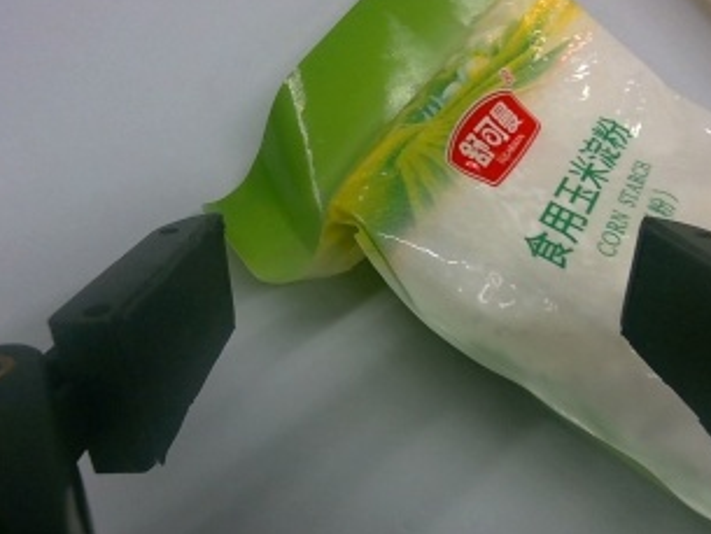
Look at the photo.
est. distance the spot at pixel 537,278 to the white table cover at 54,117 (centimetres): 12.5
the white table cover at 54,117 camera depth (centimetres): 13.2
shallower of the spot at pixel 99,117 and the spot at pixel 537,278: spot at pixel 537,278
sensor-to-spot at pixel 343,10 distance (centimetres): 17.1
the spot at pixel 448,297 distance to camera (centimetres): 10.8
